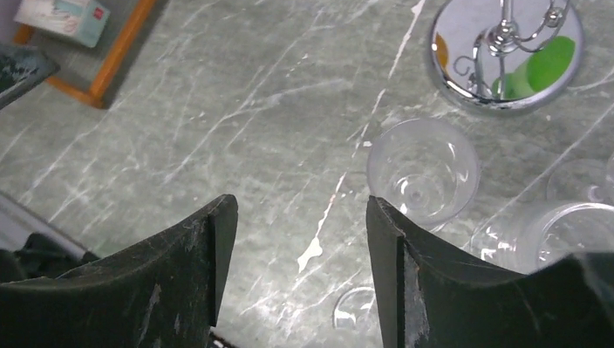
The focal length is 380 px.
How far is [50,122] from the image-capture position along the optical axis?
0.523 m

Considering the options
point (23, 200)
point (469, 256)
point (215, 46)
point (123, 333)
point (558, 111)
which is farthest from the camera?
point (23, 200)

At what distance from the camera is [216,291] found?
12.5 cm

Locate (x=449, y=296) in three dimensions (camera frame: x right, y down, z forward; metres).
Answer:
(0.023, 0.019, 0.060)

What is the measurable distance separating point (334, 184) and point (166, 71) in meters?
0.267

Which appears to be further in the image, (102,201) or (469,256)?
(102,201)

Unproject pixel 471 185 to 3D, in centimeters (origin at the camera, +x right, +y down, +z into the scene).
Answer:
(16.0, 1.1, 36.4)

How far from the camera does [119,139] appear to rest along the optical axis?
488 millimetres

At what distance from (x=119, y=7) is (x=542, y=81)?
0.524 m

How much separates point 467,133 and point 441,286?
0.348 metres

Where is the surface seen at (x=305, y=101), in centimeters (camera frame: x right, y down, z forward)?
(-0.1, -8.2, 42.8)

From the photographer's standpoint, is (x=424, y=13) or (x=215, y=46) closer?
(x=424, y=13)

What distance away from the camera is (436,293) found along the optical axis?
6.6 centimetres

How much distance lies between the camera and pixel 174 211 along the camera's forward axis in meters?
0.451

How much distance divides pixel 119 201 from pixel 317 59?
0.976 feet

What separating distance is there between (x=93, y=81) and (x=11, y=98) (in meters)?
0.353

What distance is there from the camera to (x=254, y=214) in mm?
424

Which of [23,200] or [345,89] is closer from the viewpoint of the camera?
[345,89]

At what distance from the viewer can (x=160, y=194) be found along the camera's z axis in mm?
460

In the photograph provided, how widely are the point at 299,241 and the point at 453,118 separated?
0.672ft

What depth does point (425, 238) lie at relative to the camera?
98mm

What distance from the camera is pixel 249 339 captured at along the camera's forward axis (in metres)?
0.406

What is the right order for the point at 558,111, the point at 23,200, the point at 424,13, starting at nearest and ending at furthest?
the point at 558,111
the point at 424,13
the point at 23,200
